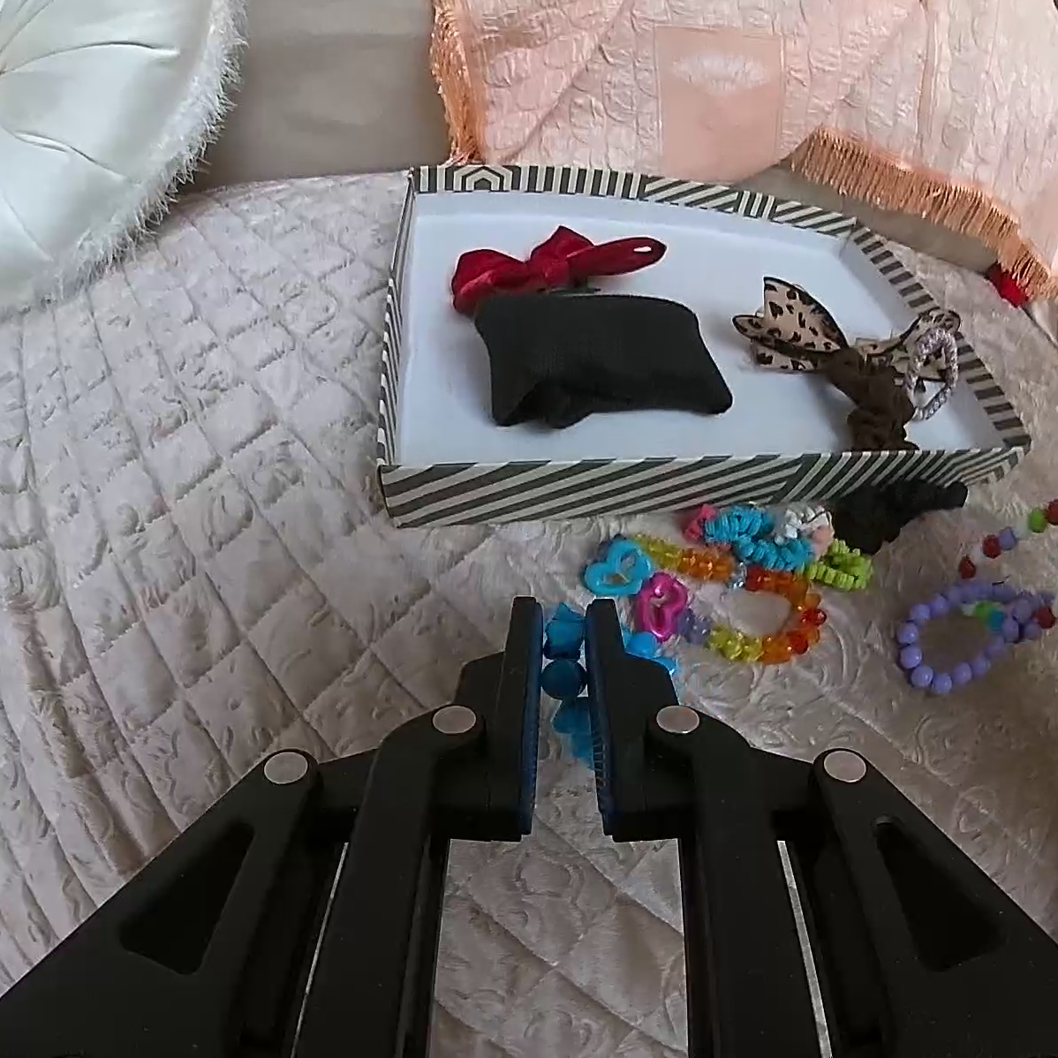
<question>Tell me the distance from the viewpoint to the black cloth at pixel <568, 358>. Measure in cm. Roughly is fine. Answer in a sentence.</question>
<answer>It's roughly 19 cm from the lens.</answer>
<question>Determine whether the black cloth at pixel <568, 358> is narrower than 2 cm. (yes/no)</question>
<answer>no</answer>
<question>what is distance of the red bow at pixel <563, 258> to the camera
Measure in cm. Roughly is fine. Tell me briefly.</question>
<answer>Maybe 25 cm.</answer>
